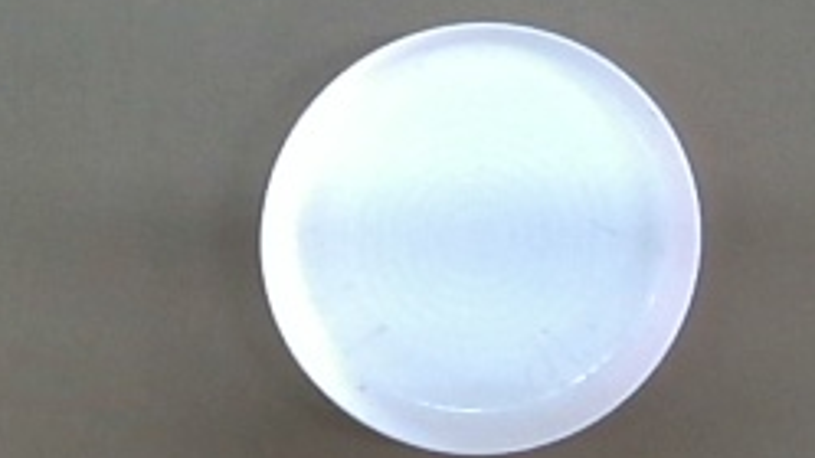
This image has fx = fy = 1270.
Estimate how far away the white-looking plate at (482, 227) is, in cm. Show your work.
True size ≈ 18.5 cm
Edges: (263, 238), (698, 238)
Size in the image = 698 - 263 = 435 px
Distance = focal length · true size / size in the image = 1270 · 18.5 / 435 = 54.0 cm
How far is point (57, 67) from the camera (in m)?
0.54
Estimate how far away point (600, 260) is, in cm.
55.0
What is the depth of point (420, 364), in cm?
56.2
